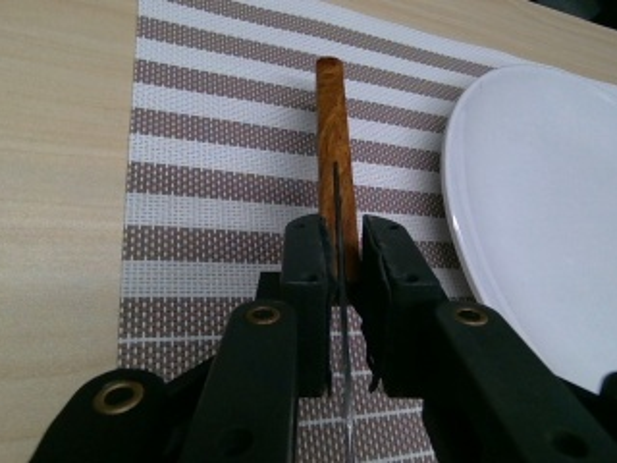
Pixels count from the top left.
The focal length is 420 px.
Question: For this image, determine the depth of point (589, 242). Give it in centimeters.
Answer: I'd say 19.4 cm.

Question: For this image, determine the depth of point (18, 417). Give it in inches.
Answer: Approximately 3.8 in.

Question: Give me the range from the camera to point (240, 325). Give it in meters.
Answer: Close to 0.068 m.

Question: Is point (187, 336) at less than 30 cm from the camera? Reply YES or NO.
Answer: YES.

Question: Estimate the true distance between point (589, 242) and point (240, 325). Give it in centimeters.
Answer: Looks like 19.0 cm.

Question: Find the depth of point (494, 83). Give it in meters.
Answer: That's 0.201 m.

